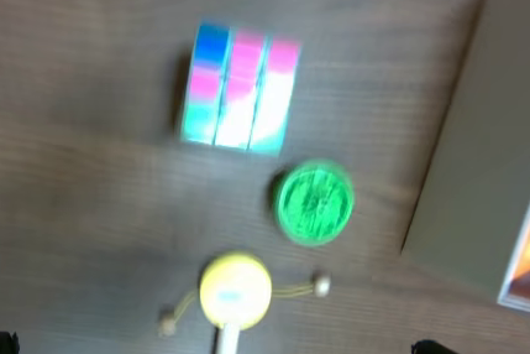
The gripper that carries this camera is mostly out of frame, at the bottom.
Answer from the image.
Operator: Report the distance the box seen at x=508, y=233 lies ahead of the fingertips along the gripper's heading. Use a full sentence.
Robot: Along the gripper's pointing direction, the box seen at x=508, y=233 lies ahead of the fingertips by 116 millimetres.
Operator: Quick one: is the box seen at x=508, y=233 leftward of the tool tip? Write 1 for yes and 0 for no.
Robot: 0
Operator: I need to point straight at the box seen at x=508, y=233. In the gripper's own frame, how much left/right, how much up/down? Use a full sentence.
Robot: In the gripper's own frame, pointing the fingers straight at the box seen at x=508, y=233 calls for a shift of 158 millimetres right and 33 millimetres down.
